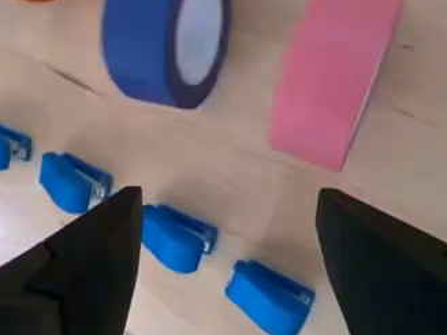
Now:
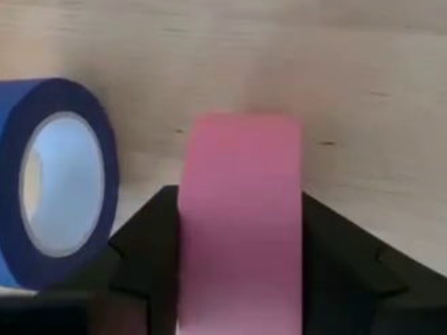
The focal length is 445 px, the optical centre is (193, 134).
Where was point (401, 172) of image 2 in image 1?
out of view
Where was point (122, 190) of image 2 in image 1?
[227, 63]
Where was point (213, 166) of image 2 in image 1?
[338, 7]
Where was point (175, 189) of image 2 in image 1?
on the gripper
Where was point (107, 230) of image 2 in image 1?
[210, 86]
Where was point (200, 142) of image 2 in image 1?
out of view
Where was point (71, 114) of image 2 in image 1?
out of view
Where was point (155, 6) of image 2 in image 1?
out of view
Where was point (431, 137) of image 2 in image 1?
out of view
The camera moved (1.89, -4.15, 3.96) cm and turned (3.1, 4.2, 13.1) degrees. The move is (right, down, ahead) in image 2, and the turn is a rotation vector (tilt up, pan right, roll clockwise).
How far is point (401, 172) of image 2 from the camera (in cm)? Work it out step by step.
In image 1: out of view, so can't triangulate
Depth by eye ≈ 12.8 cm
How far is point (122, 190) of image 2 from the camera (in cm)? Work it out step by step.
In image 1: (227, 63)
Lens distortion: small
Without the rotation = (227, 63) rotated by (-3.1, -4.2, -13.1) degrees = (180, 85)
Disparity in y = 85 - 190 = -105 px
Pixels from centre = 85 - 134 = -49 px
Depth = (focal length × move down - pixels from centre × move ahead) / disparity = (445 × (-4.15) - (-49) × 3.96) / (-105) = (-1846.75 - (-194.04)) / (-105) = -1652.71 / (-105) = 15.7 cm
